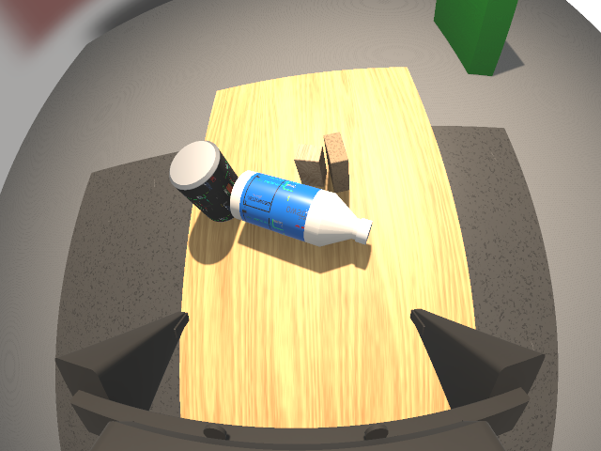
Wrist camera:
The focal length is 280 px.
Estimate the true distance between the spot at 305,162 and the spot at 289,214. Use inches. 3.0 inches
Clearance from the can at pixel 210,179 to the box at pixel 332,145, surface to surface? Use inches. 5.0 inches
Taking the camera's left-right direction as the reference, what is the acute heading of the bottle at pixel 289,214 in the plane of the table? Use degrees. 22 deg
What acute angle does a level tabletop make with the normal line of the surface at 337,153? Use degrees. 90 deg
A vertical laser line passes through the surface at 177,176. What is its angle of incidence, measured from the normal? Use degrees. 1 deg
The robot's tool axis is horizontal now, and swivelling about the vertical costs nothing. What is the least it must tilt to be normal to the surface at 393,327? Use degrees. 90 deg
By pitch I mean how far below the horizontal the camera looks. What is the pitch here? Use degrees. 66 deg
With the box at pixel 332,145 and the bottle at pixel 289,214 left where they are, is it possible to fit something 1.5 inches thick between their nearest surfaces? nope
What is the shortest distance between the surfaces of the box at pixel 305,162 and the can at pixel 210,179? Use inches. 3.3 inches
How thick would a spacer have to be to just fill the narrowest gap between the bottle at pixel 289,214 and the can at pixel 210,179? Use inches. 0.4 inches
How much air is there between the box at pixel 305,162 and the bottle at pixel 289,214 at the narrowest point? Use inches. 0.8 inches
